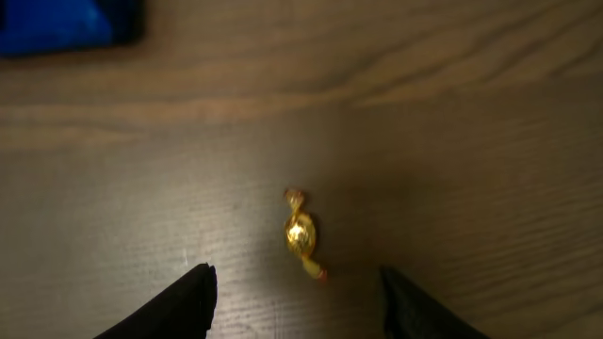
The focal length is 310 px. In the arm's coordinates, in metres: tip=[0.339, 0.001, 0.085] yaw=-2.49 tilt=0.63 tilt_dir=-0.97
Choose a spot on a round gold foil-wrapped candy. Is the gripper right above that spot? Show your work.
Round gold foil-wrapped candy: at (300, 230)
Spot straight below the gripper: (296, 243)
Gap right in the picture ≈ 0.002 m
Gap up in the picture ≈ 0.008 m
Picture right, in the arm's axes = (cos(yaw), sin(yaw)) = (cos(-2.49), sin(-2.49)) = (-0.795, -0.606)
Picture up, in the arm's axes = (-sin(yaw), cos(yaw)) = (0.606, -0.795)
Move = gap right × picture right + gap up × picture up = 0.002 × (-0.795, -0.606) + 0.008 × (0.606, -0.795) = (0.003, -0.008) m
Target = tip + move = (0.339, 0.001) + (0.003, -0.008) = (0.342, -0.007) m
Length of the move = √(0.003² + (-0.008)²) = 0.009 m
Lined up (within 0.02 m)? 0.009 < 0.02, so yes
